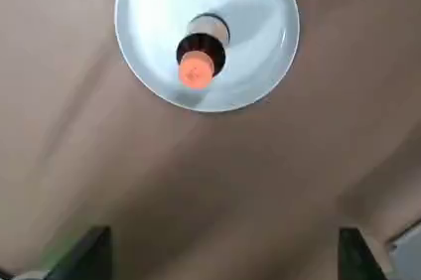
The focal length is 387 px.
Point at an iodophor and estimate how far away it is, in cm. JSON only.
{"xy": [199, 59], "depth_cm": 31.3}
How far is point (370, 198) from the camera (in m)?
0.516
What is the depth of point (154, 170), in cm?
50.0
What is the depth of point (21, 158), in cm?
49.5
